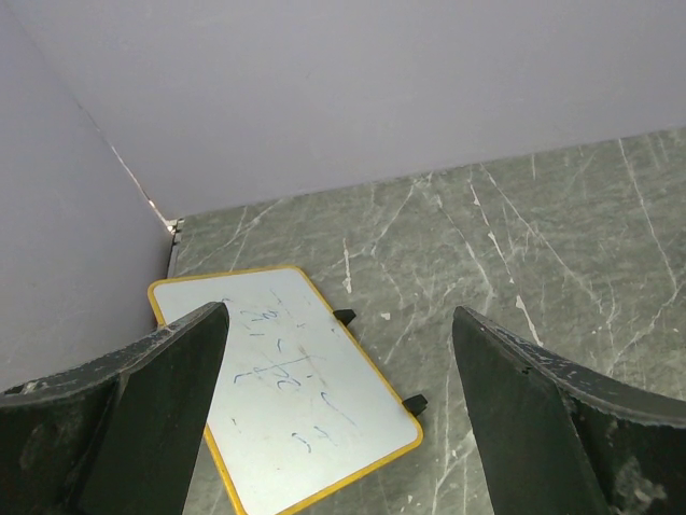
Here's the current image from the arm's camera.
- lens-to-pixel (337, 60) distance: 576 mm
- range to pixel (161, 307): 466 mm
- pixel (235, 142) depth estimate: 659 mm
